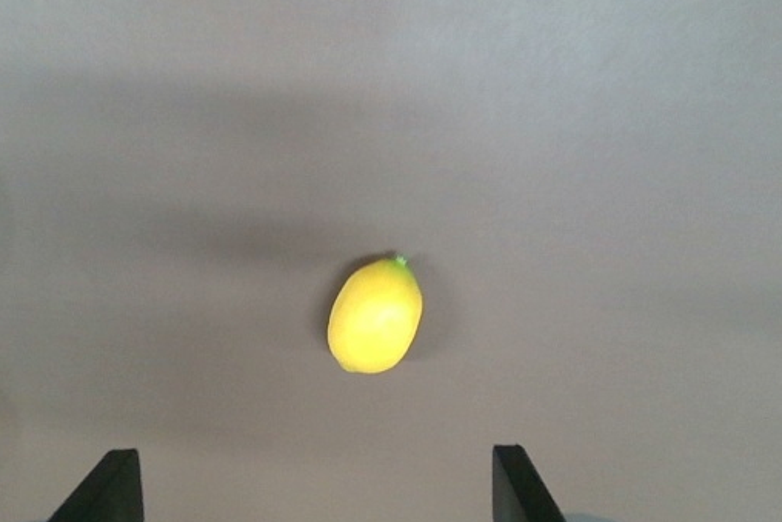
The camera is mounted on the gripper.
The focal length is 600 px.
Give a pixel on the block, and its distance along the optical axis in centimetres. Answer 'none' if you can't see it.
none
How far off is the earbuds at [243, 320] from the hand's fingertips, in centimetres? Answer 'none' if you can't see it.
none
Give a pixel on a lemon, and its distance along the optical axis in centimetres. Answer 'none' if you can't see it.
[376, 316], 39.7 centimeters
